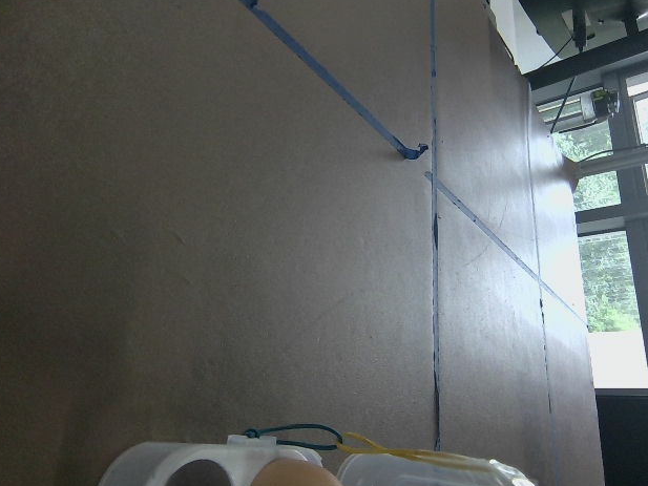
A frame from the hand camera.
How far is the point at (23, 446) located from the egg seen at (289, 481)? Approximately 10.0 cm.
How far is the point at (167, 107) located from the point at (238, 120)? Approximately 5.1 cm.
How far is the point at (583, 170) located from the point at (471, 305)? Approximately 86.9 cm.
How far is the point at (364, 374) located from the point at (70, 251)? Approximately 22.3 cm.
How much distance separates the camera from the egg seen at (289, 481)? Approximately 20.0 cm.
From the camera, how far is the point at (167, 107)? Approximately 24.6 cm.
